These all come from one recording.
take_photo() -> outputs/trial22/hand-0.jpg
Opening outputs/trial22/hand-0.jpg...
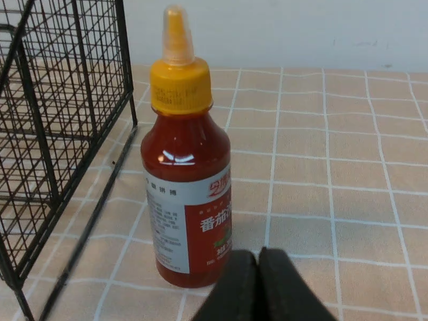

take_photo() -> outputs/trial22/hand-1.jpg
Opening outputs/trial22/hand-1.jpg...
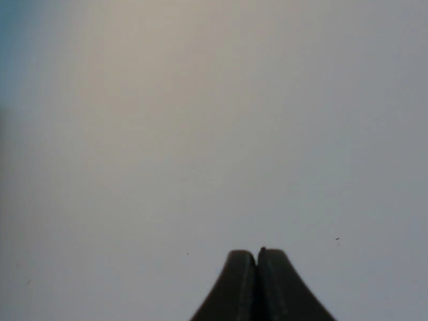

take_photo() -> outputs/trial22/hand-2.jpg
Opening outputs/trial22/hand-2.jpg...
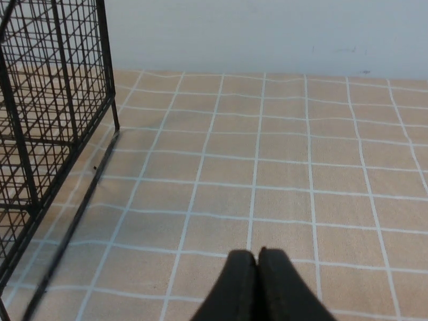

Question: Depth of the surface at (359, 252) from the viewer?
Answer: around 13.7 in

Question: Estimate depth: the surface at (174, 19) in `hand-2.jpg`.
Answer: around 23.4 in

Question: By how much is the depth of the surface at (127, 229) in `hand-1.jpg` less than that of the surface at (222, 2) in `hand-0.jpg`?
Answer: 10.4 in

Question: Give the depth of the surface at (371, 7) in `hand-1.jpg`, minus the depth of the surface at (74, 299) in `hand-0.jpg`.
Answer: -2.6 in

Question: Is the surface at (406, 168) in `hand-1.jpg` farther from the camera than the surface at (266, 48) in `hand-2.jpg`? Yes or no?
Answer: no

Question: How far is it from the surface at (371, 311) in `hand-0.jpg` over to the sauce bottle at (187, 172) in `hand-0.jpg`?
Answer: around 5.8 in

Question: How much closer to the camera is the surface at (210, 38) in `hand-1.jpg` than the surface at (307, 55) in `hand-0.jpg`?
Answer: 12.0 in

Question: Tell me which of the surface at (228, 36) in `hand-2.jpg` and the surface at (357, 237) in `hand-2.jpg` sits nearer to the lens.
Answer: the surface at (357, 237) in `hand-2.jpg`

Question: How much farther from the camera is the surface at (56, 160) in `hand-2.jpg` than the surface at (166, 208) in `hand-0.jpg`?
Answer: 4.8 in

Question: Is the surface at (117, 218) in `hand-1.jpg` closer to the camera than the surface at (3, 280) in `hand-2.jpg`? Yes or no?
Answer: no

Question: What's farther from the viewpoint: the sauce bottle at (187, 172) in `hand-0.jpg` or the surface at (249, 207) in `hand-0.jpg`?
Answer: the surface at (249, 207) in `hand-0.jpg`

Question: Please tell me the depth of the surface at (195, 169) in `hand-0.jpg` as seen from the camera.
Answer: around 10.5 in

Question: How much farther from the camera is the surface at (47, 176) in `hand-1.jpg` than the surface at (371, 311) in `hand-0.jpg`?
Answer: 2.3 in

